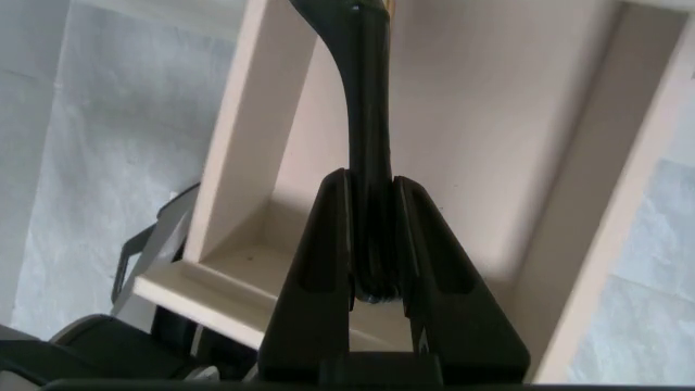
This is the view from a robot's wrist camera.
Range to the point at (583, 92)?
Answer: That's 349mm.
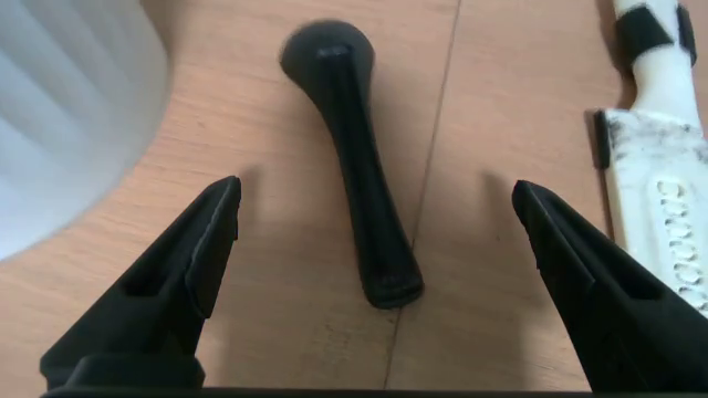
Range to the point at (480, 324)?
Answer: That's 135mm.
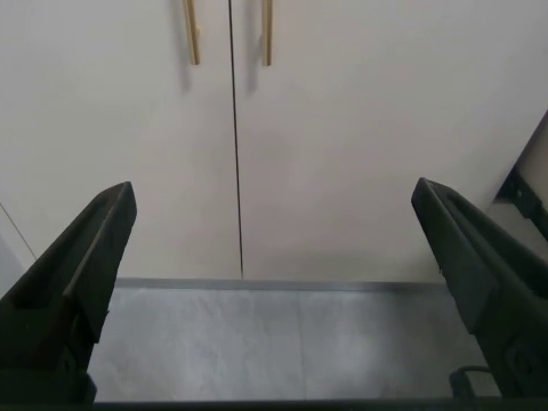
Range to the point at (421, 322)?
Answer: That's 764mm.
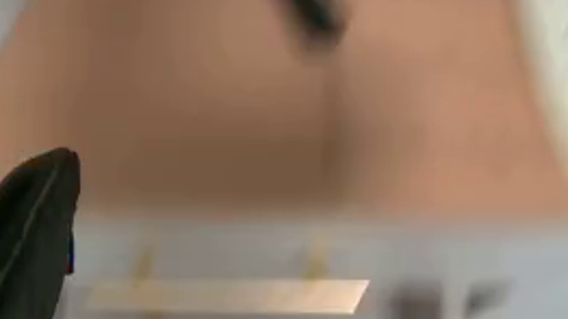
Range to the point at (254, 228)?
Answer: That's 270mm.
